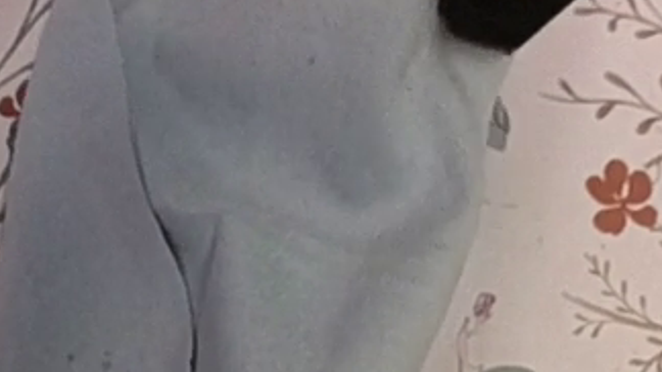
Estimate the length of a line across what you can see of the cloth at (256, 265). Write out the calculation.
Actual span ≈ 8.9 cm
Edge pixels: (6, 213), (448, 305)
Span in pixels = √((448 - 6)² + (305 - 213)²) = 451 px
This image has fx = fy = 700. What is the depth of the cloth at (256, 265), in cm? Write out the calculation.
Depth = focal length · actual span / span in pixels = 700 · 8.9 / 451 = 13.8 cm
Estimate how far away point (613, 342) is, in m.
0.130
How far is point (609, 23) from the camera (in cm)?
16.0
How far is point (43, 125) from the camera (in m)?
0.139
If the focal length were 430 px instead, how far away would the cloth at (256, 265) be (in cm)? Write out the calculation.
Depth = focal length · actual span / span in pixels = 430 · 8.9 / 451 = 8.5 cm
